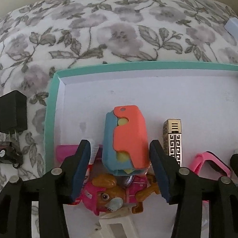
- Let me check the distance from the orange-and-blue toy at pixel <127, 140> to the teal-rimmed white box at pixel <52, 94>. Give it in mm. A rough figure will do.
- 102 mm.
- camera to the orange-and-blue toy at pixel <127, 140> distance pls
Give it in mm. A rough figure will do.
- 128 mm.
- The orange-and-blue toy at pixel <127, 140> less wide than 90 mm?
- Yep.
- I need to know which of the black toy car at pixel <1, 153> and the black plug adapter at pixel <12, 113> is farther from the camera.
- The black plug adapter.
